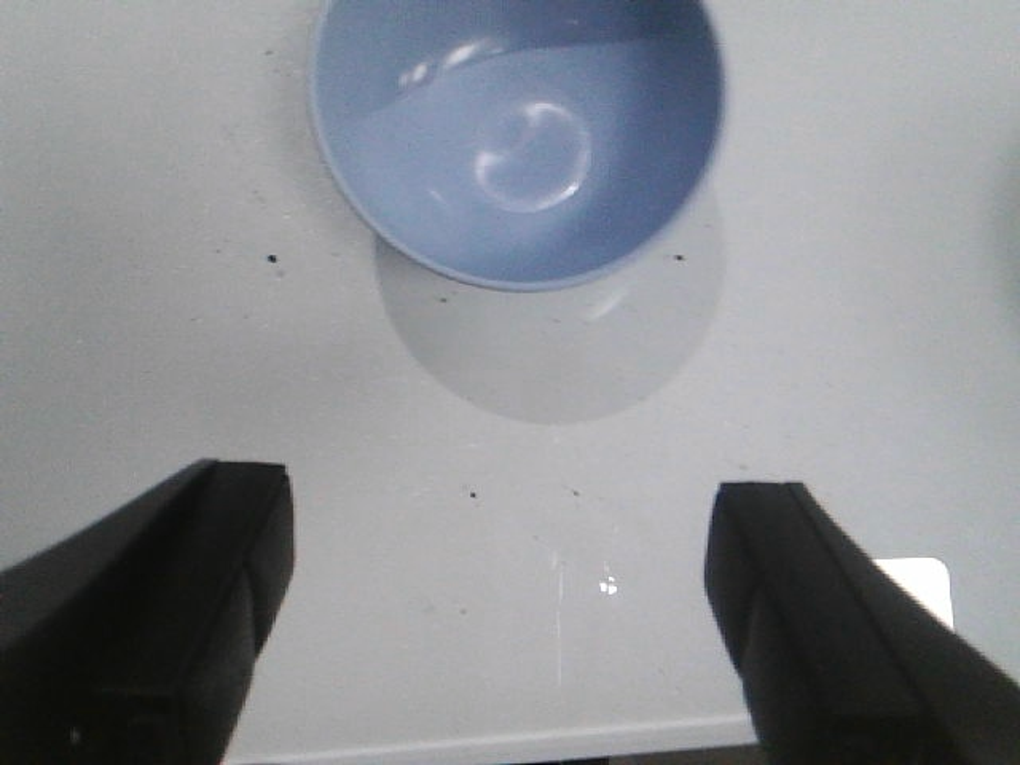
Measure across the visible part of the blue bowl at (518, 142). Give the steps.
Physical size ≈ 12.6 cm
Opposite edges: (321, 145), (711, 145)
Size in the image = 711 - 321 = 390 px
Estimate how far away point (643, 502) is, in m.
0.292
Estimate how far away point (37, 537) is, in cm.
29.2
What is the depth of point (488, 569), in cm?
29.0
